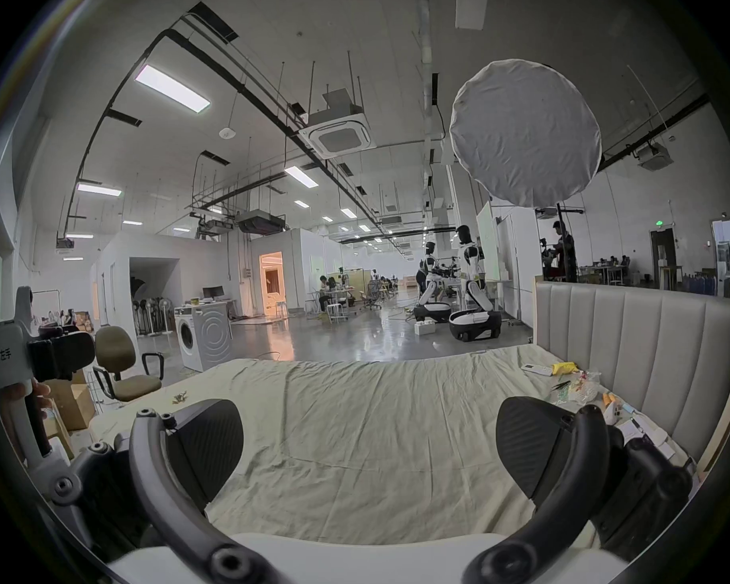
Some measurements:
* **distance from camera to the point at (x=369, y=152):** 256.8 inches
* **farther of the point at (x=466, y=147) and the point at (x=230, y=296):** The point at (x=230, y=296)
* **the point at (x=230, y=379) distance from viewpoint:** 40.9 inches
